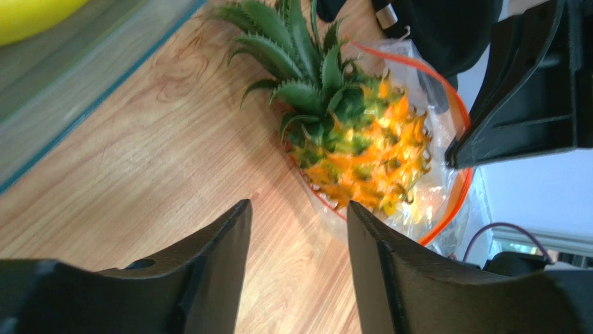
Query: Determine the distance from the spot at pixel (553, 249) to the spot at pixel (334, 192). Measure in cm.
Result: 72.4
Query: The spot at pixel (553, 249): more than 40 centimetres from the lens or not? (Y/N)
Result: Y
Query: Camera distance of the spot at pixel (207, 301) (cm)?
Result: 8.1
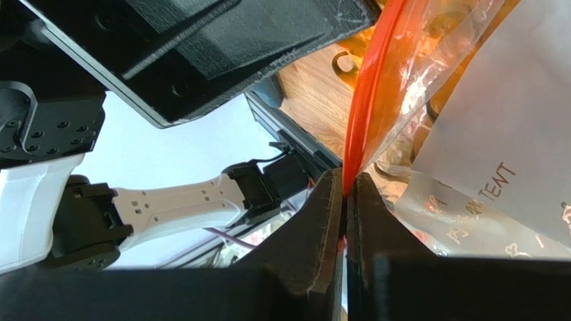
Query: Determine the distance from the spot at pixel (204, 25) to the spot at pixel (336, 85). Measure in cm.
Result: 34.7
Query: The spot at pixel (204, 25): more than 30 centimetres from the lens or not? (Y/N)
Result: N
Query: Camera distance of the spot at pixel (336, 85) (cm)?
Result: 47.4
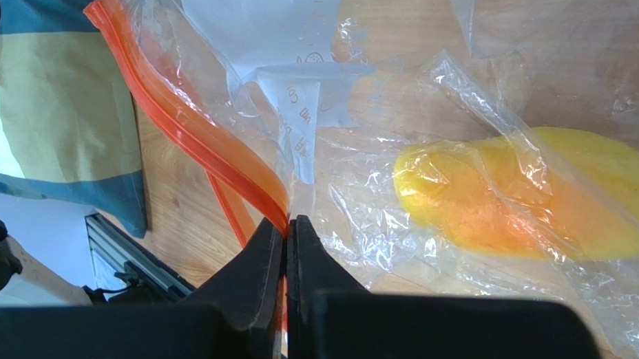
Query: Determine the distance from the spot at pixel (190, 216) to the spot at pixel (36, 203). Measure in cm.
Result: 47.3
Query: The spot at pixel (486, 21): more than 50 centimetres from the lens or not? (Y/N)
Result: N
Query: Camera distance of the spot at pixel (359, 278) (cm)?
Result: 35.8
